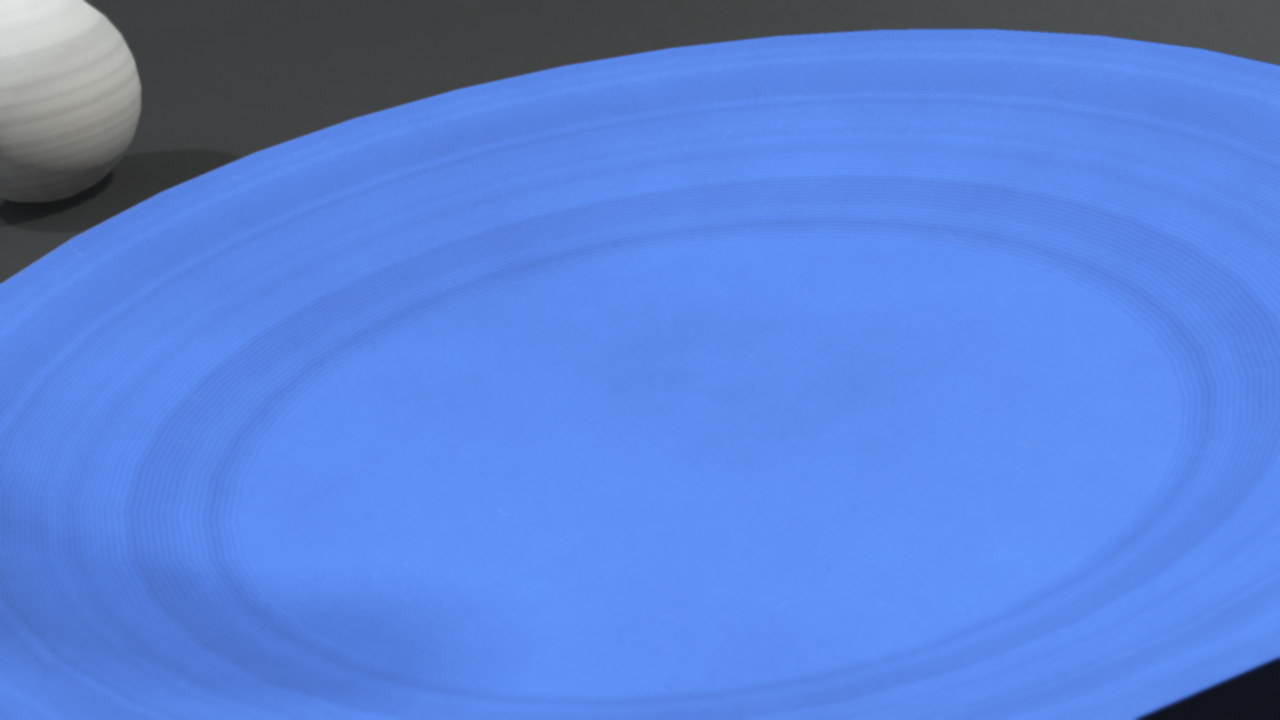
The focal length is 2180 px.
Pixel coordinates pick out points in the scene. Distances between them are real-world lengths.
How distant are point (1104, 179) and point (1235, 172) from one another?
0.022 metres

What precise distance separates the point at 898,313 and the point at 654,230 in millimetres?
55

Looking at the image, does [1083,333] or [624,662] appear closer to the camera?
[624,662]

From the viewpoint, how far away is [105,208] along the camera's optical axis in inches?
16.96

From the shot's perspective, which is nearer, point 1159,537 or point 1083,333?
point 1159,537

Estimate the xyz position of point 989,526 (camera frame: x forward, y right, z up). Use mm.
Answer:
(266, 43, -20)

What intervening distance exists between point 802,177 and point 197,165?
143 millimetres

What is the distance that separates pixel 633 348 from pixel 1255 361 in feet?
0.299

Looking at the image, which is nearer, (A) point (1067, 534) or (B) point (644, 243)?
(A) point (1067, 534)

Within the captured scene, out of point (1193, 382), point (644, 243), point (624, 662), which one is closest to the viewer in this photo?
point (624, 662)

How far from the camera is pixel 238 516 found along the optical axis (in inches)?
11.66

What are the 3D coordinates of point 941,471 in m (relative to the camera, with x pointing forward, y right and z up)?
(0.279, 0.039, -0.014)

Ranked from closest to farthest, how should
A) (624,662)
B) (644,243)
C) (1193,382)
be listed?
(624,662), (1193,382), (644,243)

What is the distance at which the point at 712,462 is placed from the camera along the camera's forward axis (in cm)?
29.1

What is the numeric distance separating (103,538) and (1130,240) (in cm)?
15.6

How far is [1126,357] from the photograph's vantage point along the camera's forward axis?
0.987 feet

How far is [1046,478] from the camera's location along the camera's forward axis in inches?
10.79

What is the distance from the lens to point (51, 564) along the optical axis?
0.892 ft

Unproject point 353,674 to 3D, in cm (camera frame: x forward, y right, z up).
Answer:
(25.2, -3.3, -3.6)

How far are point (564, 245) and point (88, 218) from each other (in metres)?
0.116

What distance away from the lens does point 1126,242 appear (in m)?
0.327

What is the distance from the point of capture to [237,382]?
32.8cm

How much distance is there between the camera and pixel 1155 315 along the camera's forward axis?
1.015 feet
